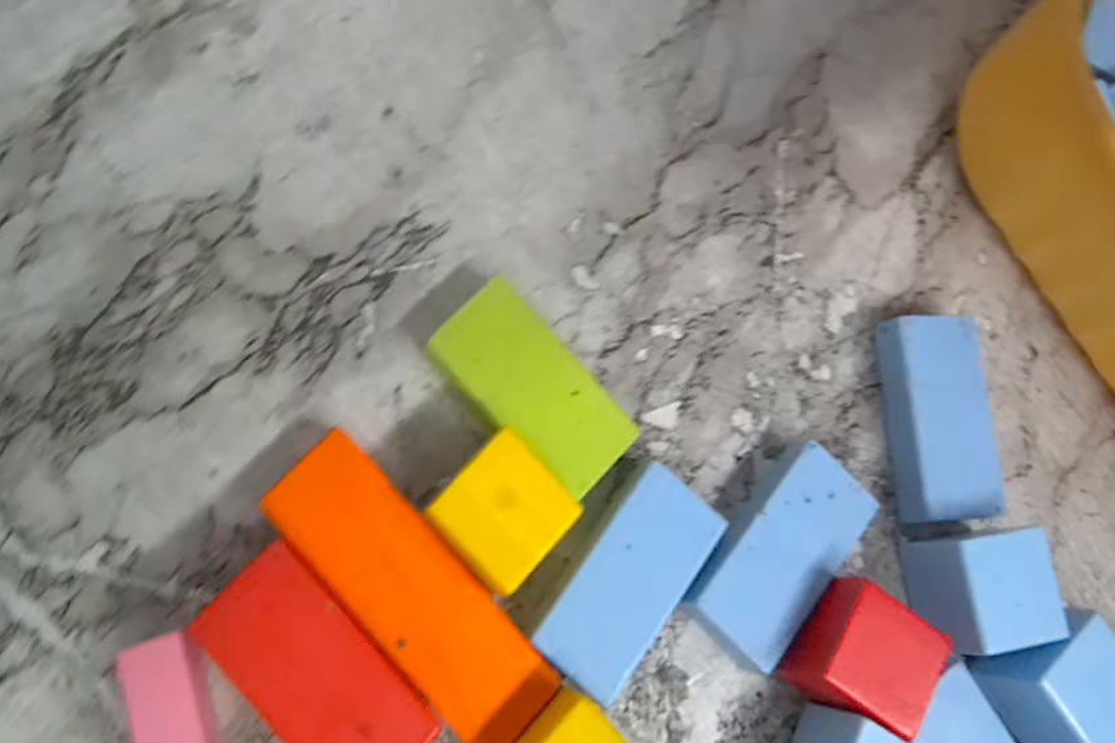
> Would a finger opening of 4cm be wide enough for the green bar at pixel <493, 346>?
yes
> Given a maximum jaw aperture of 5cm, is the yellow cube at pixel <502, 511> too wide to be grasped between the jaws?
no
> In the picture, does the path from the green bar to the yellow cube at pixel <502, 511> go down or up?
down
